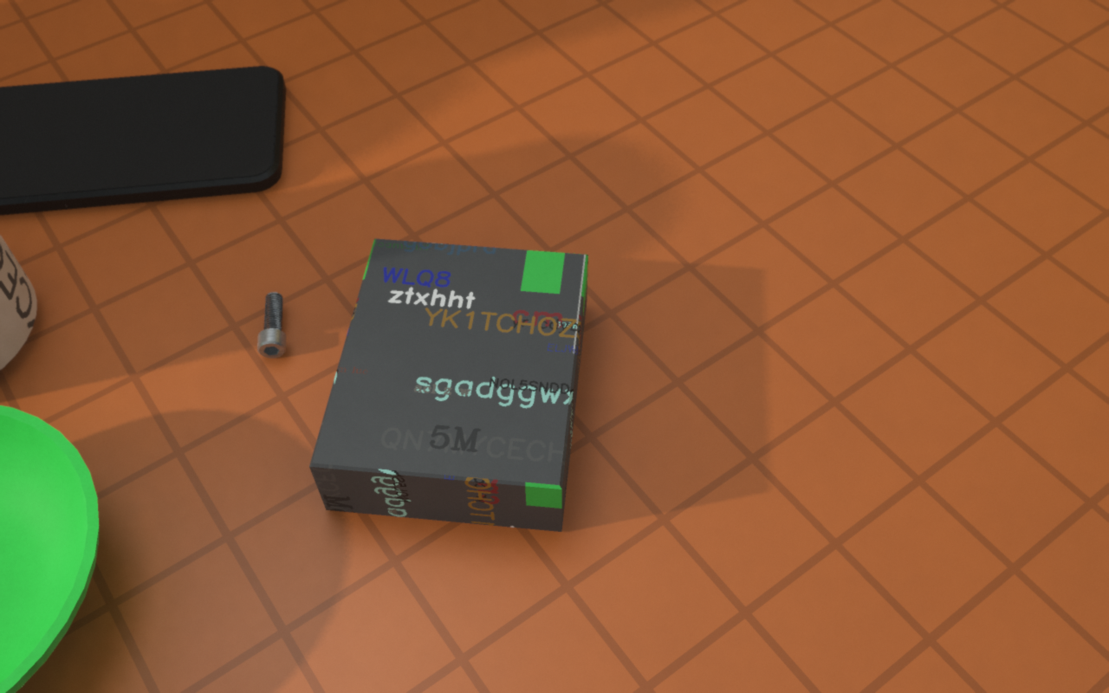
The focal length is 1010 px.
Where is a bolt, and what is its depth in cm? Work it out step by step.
Pixel: (272, 328)
Edges: (272, 292), (272, 358)
Apparent size = 358 - 292 = 66 px
Physical size: about 2.4 cm
Depth = focal length * physical size / apparent size = 1010 * 2.4 / 66 = 36.7 cm
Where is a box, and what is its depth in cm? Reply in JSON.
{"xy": [457, 386], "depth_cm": 30.1}
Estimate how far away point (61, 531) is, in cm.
29.3
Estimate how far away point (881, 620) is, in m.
0.286
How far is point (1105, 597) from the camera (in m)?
0.290
